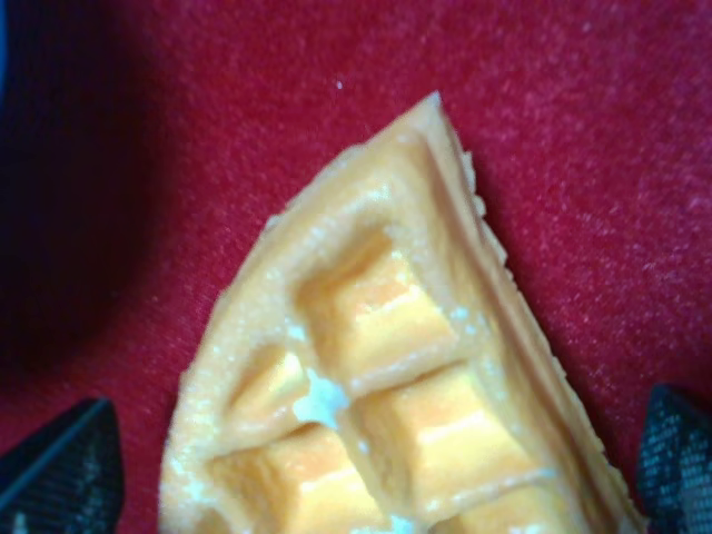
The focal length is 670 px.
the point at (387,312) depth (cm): 10
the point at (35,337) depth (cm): 14
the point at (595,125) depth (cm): 12
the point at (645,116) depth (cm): 11
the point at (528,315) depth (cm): 11
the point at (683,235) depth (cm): 12
